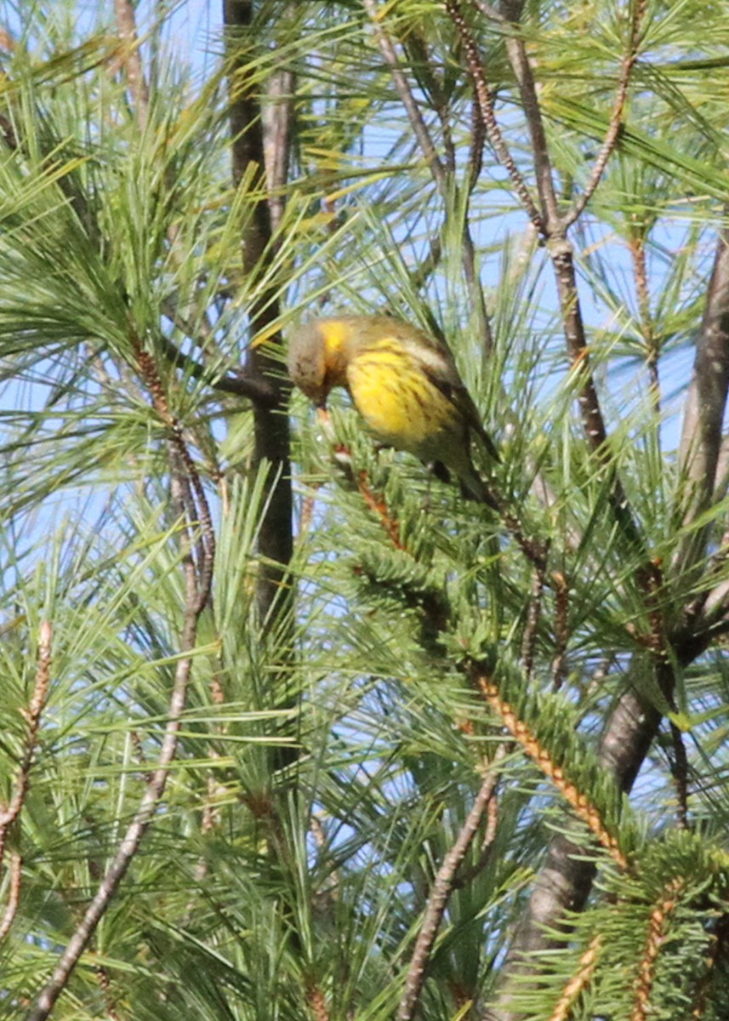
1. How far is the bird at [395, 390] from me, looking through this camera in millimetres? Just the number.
1221
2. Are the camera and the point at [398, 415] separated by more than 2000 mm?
No
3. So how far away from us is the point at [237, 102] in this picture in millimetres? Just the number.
1194
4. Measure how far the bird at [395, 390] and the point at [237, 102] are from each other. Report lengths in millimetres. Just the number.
166
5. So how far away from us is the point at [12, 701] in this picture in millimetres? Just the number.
901
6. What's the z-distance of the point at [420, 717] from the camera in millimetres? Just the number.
941
